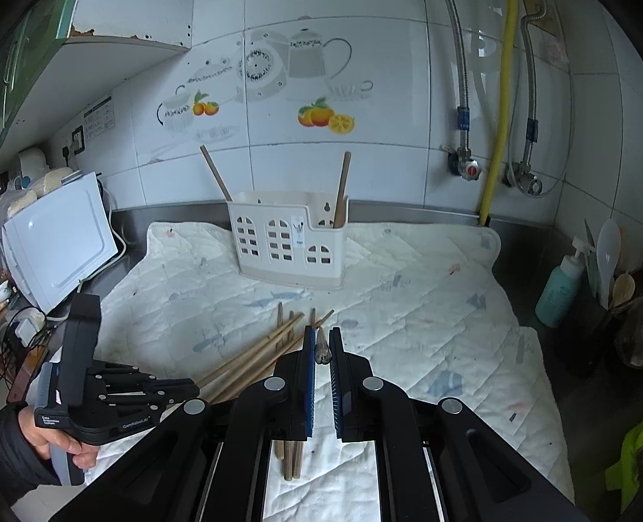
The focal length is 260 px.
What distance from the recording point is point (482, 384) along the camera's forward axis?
0.24 metres

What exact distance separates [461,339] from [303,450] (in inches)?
9.76

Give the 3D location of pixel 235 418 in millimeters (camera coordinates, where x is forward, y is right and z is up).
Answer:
(59, -24, -44)

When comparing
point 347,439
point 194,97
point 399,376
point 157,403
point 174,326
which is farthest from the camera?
point 194,97

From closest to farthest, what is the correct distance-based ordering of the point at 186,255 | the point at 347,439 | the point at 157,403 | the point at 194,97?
the point at 347,439 < the point at 157,403 < the point at 194,97 < the point at 186,255

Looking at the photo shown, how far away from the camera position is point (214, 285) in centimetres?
43.1

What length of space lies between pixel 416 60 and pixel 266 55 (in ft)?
0.86

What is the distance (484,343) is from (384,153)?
34.5cm

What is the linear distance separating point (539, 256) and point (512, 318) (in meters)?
0.21

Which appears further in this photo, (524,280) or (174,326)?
(524,280)

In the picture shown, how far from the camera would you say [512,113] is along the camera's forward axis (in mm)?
294

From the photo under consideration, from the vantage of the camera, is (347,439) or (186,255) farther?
(186,255)

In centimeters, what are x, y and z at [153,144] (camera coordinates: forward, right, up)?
(46.3, -38.9, 27.5)

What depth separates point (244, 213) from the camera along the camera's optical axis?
0.39 meters

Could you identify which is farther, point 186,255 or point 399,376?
point 186,255

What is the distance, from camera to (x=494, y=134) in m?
0.34

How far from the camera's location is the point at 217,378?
0.27 meters

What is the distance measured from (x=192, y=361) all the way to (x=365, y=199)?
1.283ft

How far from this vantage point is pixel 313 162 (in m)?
0.45

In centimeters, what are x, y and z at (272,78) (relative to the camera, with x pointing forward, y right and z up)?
(37.1, -8.7, 32.8)

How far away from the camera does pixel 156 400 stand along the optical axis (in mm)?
174

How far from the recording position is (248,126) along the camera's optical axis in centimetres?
42.5

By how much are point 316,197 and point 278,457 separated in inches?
14.33
